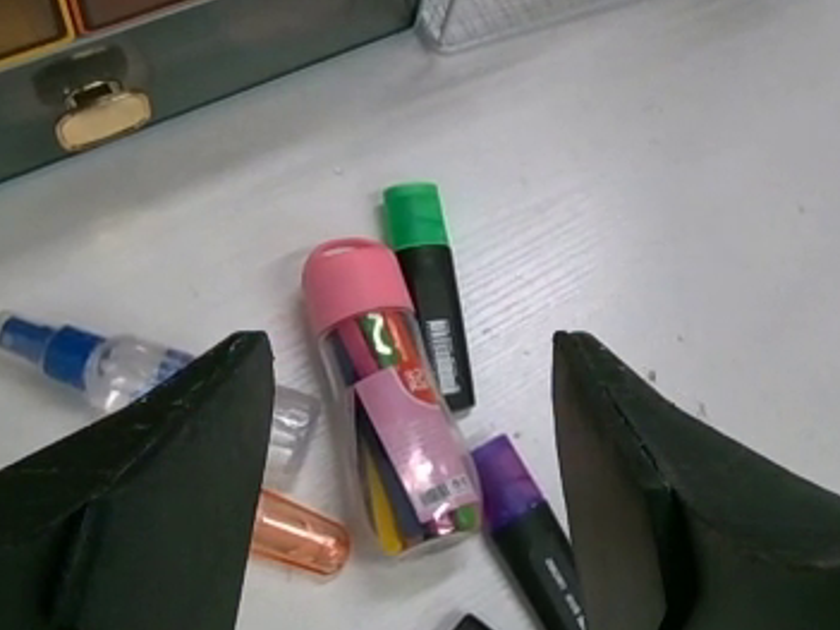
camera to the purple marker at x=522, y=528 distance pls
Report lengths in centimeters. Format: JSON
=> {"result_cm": 37.0}
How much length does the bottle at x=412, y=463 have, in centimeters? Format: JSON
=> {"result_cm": 12.6}
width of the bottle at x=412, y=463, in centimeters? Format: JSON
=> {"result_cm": 3.5}
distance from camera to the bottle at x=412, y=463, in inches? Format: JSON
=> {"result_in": 13.6}
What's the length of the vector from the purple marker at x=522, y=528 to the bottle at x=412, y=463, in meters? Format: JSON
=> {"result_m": 0.058}
